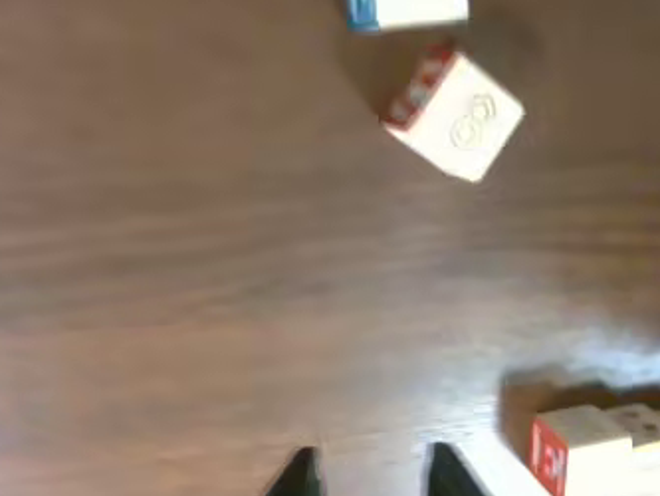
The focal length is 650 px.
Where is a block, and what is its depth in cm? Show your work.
Position in the image: (454, 114)
Edge pixels: (413, 84), (502, 146)
Span in pixels = √((502 − 413)² + (146 − 84)²) = 108 px
Actual span ≈ 3.7 cm
Distance from the camera = focal length × actual span / span in pixels = 650 × 3.7 / 108 = 22.3 cm
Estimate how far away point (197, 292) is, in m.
0.23
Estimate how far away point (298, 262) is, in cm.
23.6
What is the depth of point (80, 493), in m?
0.23
